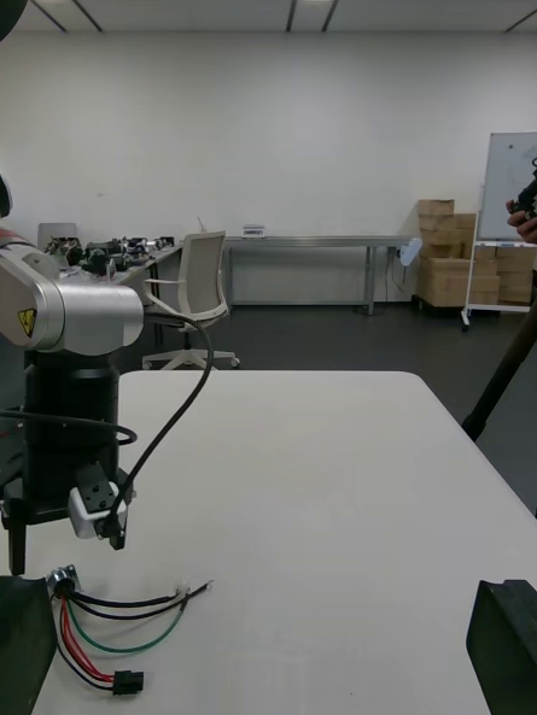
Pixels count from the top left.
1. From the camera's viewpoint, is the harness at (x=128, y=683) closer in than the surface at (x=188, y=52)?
yes
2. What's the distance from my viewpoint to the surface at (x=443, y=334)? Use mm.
4370 millimetres
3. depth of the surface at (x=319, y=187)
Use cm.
493.1 centimetres
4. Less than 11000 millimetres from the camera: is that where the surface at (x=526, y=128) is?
yes
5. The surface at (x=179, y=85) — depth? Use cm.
469.1 centimetres
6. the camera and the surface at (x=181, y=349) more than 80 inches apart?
yes
